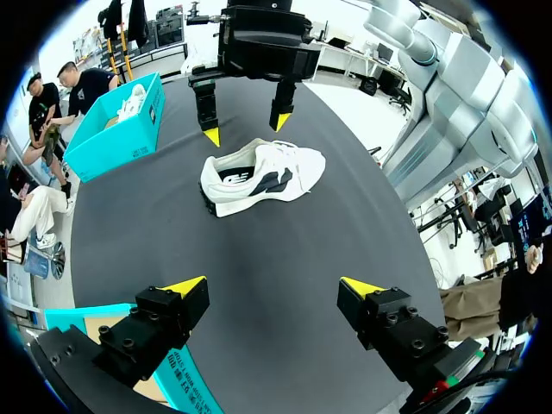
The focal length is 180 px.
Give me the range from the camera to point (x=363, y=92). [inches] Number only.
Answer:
107.8
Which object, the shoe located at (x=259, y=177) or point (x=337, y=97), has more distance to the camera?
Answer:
point (x=337, y=97)
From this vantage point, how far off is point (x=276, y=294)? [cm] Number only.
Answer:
31.3
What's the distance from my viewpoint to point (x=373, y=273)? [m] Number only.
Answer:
0.354
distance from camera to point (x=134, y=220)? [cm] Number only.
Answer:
32.7
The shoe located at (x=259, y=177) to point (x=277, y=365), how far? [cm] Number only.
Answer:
35.4
